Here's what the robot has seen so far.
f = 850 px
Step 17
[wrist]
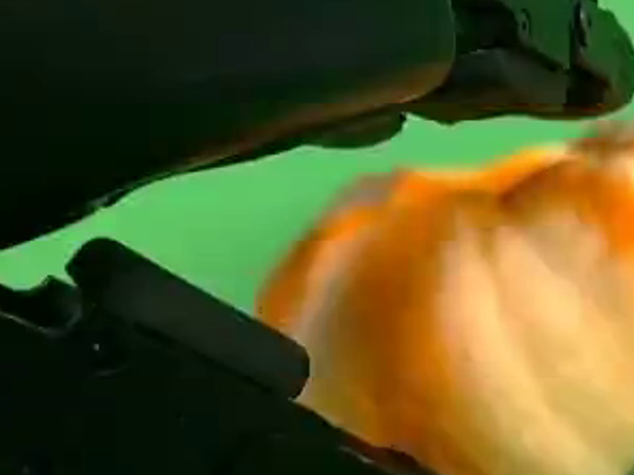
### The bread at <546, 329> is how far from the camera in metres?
0.128 m

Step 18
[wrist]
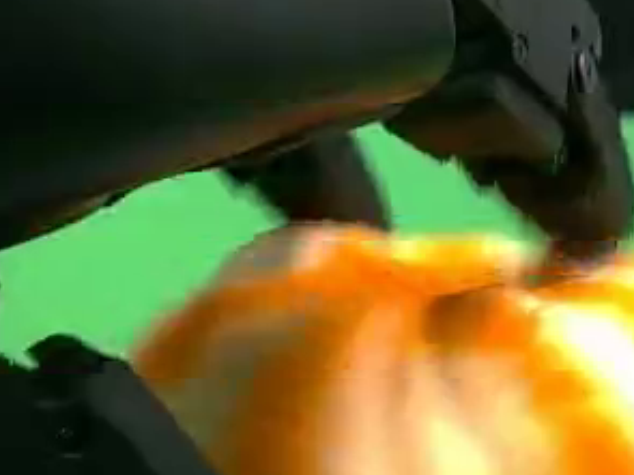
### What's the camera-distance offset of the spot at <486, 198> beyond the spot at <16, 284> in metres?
0.073 m

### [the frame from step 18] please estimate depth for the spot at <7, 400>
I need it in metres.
0.086 m

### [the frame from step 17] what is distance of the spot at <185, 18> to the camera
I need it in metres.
0.071 m

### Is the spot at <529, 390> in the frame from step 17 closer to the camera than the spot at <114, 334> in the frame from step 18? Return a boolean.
true

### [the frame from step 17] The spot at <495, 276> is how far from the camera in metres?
0.132 m

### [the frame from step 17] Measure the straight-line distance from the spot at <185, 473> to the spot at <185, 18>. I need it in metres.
0.046 m

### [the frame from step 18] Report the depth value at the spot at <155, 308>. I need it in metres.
0.289 m

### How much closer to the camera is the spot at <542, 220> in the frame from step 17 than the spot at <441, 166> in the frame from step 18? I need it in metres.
0.269 m

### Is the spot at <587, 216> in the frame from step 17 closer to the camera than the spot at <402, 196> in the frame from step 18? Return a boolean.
true

